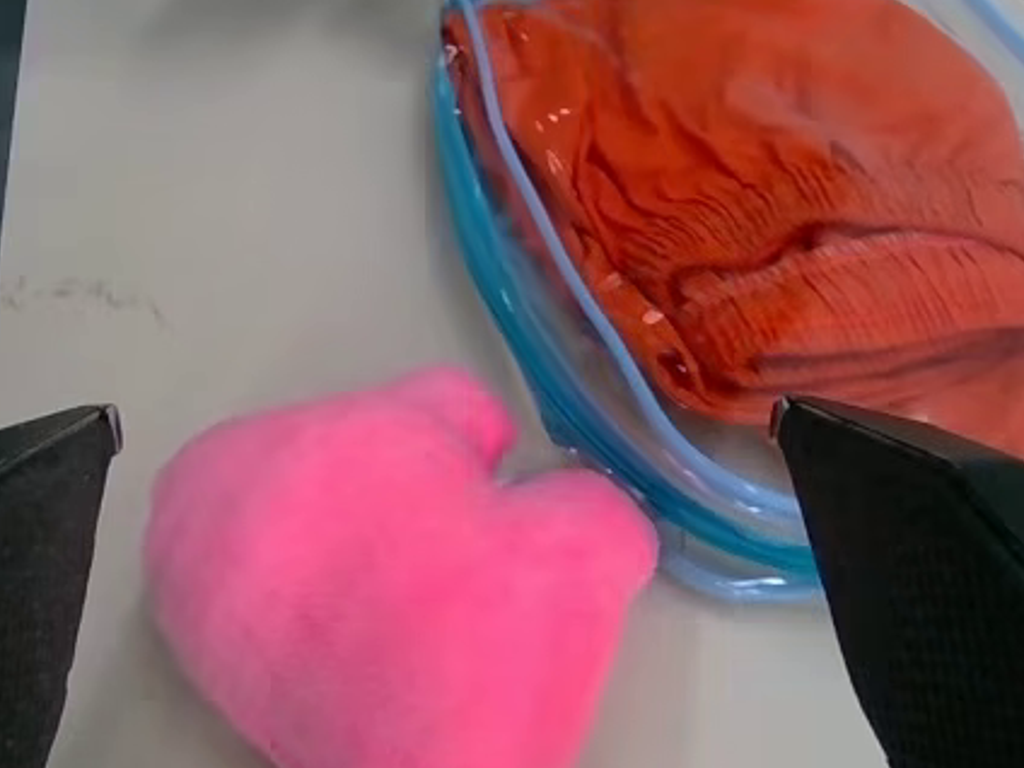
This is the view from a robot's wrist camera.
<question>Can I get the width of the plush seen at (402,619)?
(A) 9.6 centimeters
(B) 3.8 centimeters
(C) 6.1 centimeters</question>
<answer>A</answer>
